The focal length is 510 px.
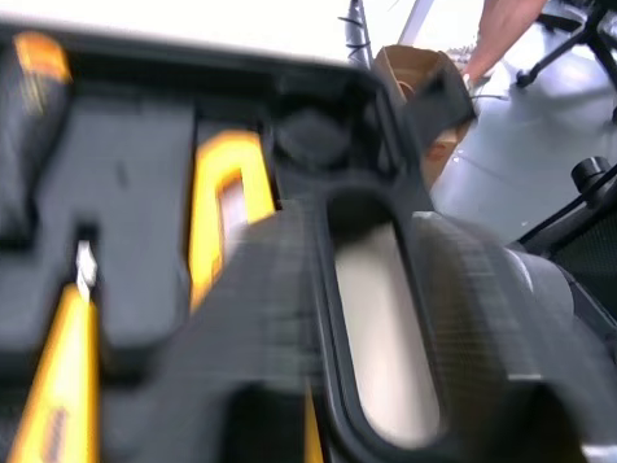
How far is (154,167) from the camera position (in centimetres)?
19.2

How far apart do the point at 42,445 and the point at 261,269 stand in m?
0.084

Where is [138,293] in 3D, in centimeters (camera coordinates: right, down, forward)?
(-5.2, 1.9, 15.7)

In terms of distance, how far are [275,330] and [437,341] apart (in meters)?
0.029

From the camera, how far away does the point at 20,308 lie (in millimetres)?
145

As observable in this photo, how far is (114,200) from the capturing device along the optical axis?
0.180 m

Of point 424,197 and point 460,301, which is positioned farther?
point 424,197

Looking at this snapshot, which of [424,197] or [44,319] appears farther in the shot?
[424,197]

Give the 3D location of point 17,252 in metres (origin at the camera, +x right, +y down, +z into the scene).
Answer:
(-0.089, 0.006, 0.159)

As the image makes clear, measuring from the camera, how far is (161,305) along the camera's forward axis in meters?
0.155

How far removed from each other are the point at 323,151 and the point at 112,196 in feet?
0.272

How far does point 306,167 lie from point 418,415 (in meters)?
0.106

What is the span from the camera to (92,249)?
0.540 feet

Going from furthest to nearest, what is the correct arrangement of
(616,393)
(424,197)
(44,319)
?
(424,197)
(44,319)
(616,393)

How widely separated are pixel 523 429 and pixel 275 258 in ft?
0.132

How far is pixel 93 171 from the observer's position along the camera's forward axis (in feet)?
0.608

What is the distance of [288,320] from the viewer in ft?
0.209

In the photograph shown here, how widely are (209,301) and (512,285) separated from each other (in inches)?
1.63

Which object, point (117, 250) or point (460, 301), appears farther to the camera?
point (117, 250)

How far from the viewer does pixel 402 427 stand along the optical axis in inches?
6.02

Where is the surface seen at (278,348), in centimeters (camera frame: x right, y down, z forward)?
(-0.4, 1.4, 6.1)

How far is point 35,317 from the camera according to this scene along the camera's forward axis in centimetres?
14.4

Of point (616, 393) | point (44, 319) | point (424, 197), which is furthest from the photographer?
point (424, 197)
